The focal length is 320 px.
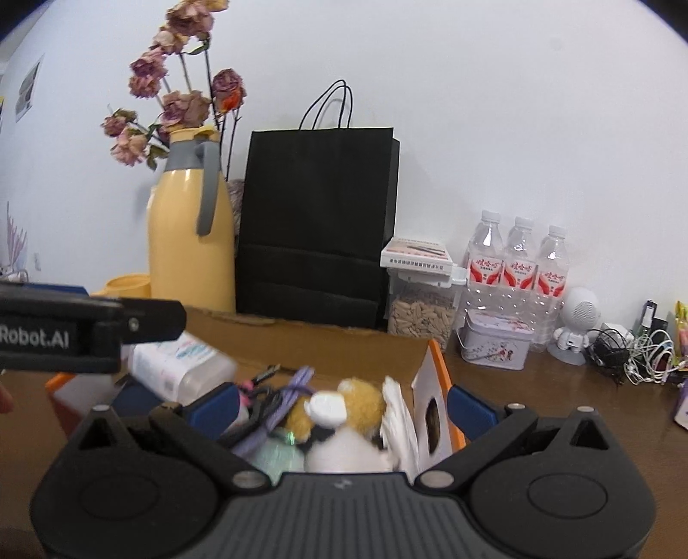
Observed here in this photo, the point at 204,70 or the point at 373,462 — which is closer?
the point at 373,462

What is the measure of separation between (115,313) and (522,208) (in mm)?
589

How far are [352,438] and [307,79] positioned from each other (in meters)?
0.624

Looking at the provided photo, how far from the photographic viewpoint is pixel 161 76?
361 mm

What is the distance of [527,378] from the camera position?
41.5cm

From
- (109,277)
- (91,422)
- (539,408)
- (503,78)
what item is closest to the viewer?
(91,422)

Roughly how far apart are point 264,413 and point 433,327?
12.28 inches

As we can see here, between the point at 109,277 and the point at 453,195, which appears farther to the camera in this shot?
the point at 109,277

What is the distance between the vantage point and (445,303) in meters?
0.448

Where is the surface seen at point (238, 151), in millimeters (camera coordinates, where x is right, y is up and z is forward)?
(-224, 334, 590)

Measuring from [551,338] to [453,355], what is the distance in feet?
0.726

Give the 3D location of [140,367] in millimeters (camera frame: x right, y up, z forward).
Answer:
(-172, -48, 227)

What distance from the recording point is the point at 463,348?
46.1cm

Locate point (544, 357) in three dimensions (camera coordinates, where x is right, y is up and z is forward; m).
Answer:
(0.358, -0.085, 0.487)

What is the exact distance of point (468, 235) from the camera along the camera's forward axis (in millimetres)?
532

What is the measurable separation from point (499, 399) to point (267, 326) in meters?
0.305

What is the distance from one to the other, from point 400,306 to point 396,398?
0.246m

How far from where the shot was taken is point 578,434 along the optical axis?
6.9cm

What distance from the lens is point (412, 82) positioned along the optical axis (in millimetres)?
465

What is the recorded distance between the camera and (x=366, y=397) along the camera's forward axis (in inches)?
10.57

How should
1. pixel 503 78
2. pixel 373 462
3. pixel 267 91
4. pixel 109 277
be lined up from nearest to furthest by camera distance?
pixel 373 462 → pixel 503 78 → pixel 267 91 → pixel 109 277

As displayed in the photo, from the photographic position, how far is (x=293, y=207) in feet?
1.613

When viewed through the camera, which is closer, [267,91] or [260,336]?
[260,336]
